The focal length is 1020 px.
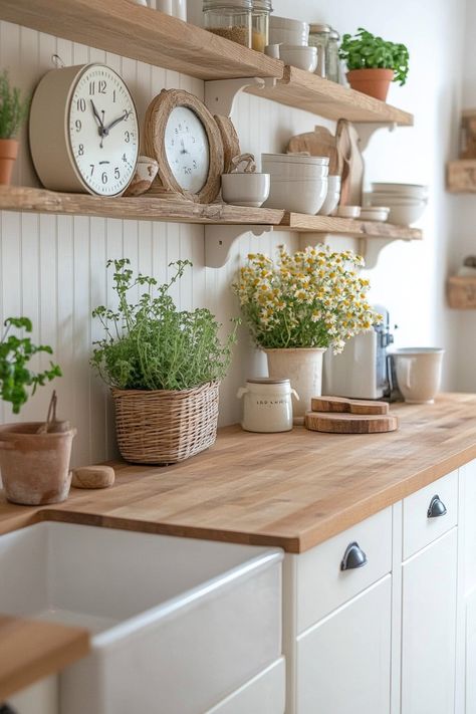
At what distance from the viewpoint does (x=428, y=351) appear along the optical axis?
332 centimetres

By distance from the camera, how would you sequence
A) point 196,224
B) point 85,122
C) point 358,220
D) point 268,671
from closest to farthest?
1. point 268,671
2. point 85,122
3. point 196,224
4. point 358,220

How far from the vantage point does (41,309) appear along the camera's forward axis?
2090 millimetres

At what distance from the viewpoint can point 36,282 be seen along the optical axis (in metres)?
2.07

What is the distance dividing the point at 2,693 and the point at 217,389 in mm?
1367

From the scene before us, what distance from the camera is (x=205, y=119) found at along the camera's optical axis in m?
2.46

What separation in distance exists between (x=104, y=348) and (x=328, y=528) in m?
0.73

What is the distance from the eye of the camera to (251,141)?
9.32ft

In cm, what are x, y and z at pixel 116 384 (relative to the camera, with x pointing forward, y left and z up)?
(224, 27, -6)

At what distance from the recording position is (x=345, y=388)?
10.4ft

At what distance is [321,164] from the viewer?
8.82 feet

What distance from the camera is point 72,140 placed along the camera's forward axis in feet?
6.49

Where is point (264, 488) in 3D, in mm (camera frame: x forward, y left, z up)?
(2008, -52, -259)

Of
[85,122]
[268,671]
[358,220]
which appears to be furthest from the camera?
[358,220]

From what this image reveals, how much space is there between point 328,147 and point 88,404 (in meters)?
1.31

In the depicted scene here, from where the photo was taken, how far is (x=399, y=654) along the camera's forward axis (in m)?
2.14

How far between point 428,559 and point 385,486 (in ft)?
1.23

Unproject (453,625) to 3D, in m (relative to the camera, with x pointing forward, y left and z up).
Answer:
(2.49, -0.52, -0.65)

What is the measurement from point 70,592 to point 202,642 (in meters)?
0.42

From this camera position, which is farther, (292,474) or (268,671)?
(292,474)

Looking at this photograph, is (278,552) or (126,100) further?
(126,100)

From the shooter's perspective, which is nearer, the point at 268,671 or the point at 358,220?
the point at 268,671

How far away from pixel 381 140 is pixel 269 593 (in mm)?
2395
